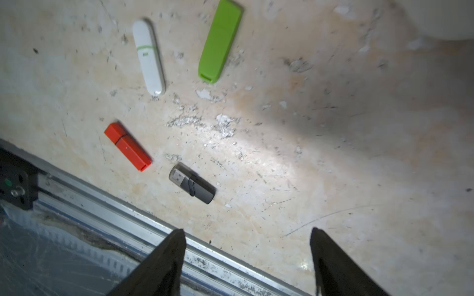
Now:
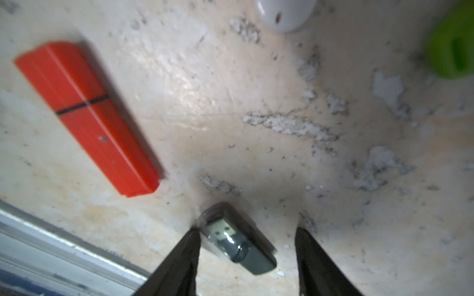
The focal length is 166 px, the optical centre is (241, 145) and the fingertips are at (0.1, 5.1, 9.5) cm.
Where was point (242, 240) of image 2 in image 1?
[188, 179]
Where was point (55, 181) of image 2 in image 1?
[121, 176]
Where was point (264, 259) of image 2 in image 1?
[206, 191]
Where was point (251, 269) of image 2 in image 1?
[204, 200]
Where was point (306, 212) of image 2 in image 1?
[212, 158]
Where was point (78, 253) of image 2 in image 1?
[136, 216]
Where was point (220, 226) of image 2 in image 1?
[177, 174]
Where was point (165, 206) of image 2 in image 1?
[158, 175]
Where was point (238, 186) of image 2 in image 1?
[179, 154]
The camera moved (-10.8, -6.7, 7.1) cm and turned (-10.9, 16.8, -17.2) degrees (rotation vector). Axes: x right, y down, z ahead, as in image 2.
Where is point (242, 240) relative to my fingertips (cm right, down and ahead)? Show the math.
In image 1: (188, 179)
Lens distortion: small
With the camera's turn undone = (188, 179) rotated by (10.9, -16.8, 17.2) degrees = (124, 122)
Disparity in x = 124 - 242 = -118 px
Pixels from centre = 124 - 241 = -117 px
Depth = (focal length × move right - pixels from centre × move ahead) / disparity = (166 × (-10.8) - (-117) × 7.1) / (-118) = (-1792.8 - (-830.7)) / (-118) = -962.1 / (-118) = 8.2 cm
Right of the camera ≈ 0.1 cm
Down from the camera ≈ 4.4 cm
Offset = (right, down, depth) - fingertips = (0.1, 4.4, 8.2) - (0.1, 5.1, 9.5) = (0.0, -0.7, -1.3) cm
Between the fingers? maybe
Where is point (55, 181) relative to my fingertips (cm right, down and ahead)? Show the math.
In image 1: (121, 176)
Lens distortion: small
With the camera's turn undone = (121, 176) rotated by (10.9, -16.8, 17.2) degrees = (23, 91)
Disparity in y = 91 - 181 = -90 px
Pixels from centre = 91 - 145 = -54 px
Depth = (focal length × move down - pixels from centre × move ahead) / disparity = (166 × (-6.7) - (-54) × 7.1) / (-90) = (-1112.2 - (-383.4)) / (-90) = -728.8 / (-90) = 8.1 cm
Right of the camera = (x - centre x) × depth / focal length = (55 - 241) × 8.1 / 166 = -9.1 cm
Down from the camera = (y - centre y) × depth / focal length = (181 - 145) × 8.1 / 166 = 1.8 cm
Offset = (right, down, depth) - fingertips = (-9.1, 1.8, 8.1) - (0.1, 5.1, 9.5) = (-9.2, -3.3, -1.4) cm
Between the fingers? no
